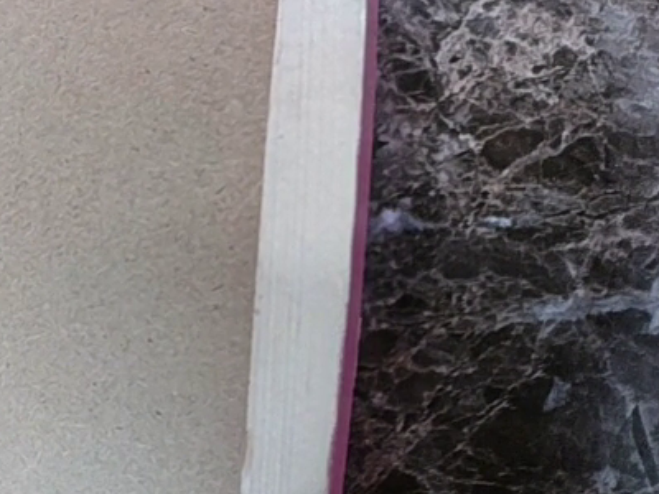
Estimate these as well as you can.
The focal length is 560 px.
Query: Need depth of pixel (60, 73) from the camera. Measure in centimetres.
Result: 10.3
Query: Need depth of pixel (98, 239) from the camera. Measure in centimetres.
Result: 10.0
Query: Need depth of pixel (465, 256) from the camera. Measure in centimetres.
Result: 9.8
Query: Need depth of pixel (368, 443) from the camera. Measure in centimetres.
Result: 9.9
Query: Need depth of pixel (483, 443) from the camera. Measure in centimetres.
Result: 9.6
Query: Need depth of pixel (308, 241) from the camera. Measure in centimetres.
Result: 8.8
